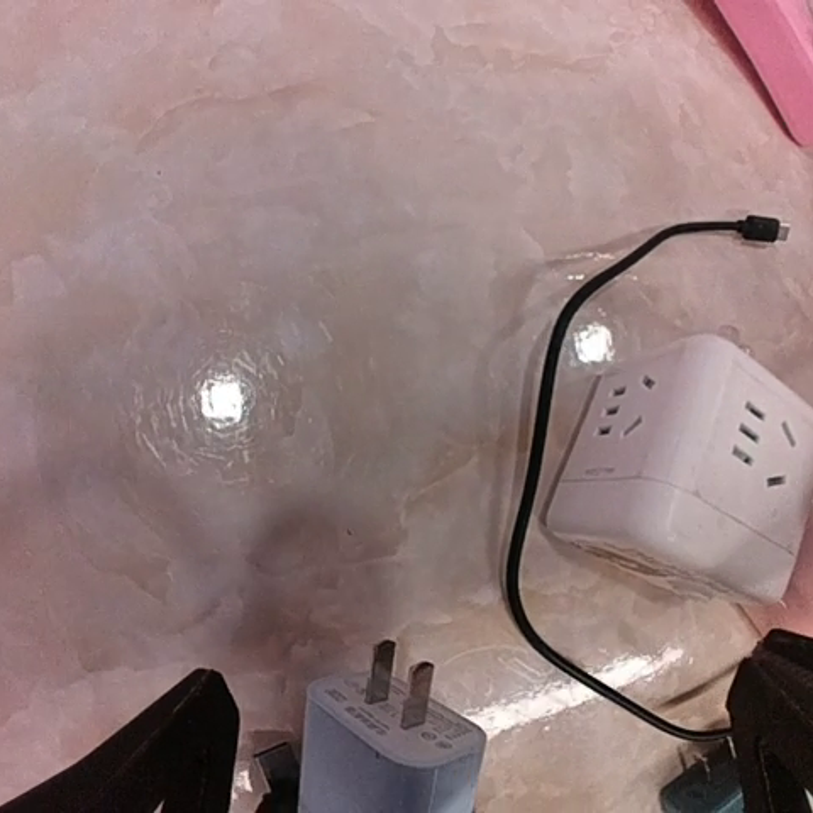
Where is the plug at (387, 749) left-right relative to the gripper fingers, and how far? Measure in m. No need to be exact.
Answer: 0.02 m left.
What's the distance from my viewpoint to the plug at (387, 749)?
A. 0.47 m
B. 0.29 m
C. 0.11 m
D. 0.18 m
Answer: C
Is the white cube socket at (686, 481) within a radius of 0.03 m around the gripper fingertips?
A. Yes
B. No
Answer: B
